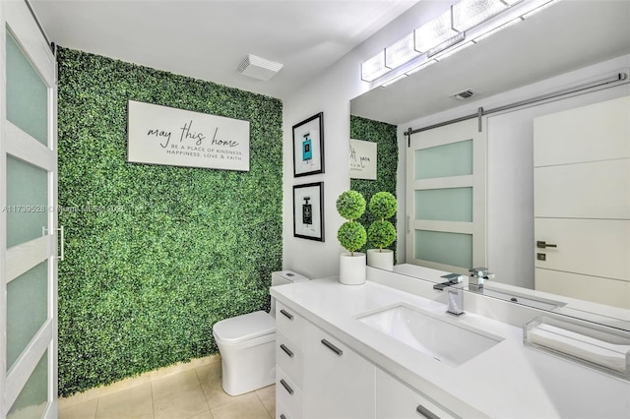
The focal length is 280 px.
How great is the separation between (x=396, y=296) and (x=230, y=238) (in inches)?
60.6

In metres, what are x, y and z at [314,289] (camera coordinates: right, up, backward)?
(0.00, -0.46, -1.63)

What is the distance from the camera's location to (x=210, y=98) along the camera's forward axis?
2393 millimetres

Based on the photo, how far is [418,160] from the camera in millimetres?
1500

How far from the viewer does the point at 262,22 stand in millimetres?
1631

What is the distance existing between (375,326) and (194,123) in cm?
204

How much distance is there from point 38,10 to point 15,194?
1076mm

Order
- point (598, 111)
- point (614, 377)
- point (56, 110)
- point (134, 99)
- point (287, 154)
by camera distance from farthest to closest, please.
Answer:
point (287, 154) > point (134, 99) > point (56, 110) > point (598, 111) > point (614, 377)

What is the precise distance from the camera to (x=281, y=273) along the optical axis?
2.50m

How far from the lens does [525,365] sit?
83cm

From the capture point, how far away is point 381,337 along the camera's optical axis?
102 centimetres

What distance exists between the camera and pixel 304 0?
4.81 ft

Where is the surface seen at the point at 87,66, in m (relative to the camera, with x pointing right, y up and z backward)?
(-1.55, 0.98, -1.94)

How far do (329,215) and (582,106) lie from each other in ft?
4.86

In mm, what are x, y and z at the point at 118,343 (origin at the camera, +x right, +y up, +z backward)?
(-1416, -969, -2049)

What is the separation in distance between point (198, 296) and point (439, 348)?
1.88 metres

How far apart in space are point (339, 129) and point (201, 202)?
1267mm

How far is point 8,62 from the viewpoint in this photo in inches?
42.7

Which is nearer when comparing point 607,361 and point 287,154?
point 607,361

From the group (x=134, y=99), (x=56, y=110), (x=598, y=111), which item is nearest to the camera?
(x=598, y=111)

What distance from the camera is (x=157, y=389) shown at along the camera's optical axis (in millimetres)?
2094

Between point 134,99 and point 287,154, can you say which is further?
point 287,154

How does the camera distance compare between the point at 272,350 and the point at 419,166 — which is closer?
the point at 419,166
